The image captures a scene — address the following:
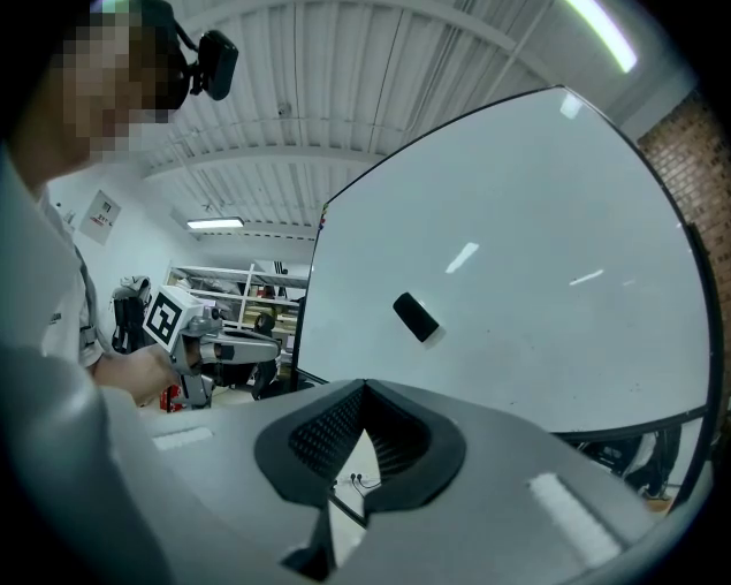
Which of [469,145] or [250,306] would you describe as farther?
[250,306]

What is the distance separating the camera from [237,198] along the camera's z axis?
2396 millimetres

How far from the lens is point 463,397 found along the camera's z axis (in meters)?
0.27

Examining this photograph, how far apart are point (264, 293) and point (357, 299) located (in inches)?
101.26

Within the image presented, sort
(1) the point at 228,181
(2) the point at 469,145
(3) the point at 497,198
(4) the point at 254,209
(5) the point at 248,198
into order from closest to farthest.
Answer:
1. (3) the point at 497,198
2. (2) the point at 469,145
3. (1) the point at 228,181
4. (5) the point at 248,198
5. (4) the point at 254,209

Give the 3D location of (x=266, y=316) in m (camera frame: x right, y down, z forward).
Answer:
(-0.903, 0.216, 1.459)

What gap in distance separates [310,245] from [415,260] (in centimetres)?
349.6

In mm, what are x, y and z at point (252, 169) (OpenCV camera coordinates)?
(-1598, -1730, 1905)

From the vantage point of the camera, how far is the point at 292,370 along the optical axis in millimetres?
702

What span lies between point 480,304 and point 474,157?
42.7 cm

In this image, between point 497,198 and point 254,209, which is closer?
point 497,198

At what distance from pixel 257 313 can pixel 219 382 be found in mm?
2563

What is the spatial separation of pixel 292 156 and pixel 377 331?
7.437ft

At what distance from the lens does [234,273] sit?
2743 millimetres

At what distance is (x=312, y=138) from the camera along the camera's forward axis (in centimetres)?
162.1

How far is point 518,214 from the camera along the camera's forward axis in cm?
27.6

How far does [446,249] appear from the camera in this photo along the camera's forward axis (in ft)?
1.26

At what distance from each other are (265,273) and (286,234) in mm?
975

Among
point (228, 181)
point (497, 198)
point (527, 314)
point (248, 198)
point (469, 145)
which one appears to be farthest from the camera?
point (248, 198)

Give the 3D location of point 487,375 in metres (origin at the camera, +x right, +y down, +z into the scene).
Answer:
(0.219, 0.151, 0.257)

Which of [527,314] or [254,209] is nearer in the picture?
[527,314]

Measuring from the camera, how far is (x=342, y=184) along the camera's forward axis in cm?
226.7

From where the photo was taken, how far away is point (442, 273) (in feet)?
1.23
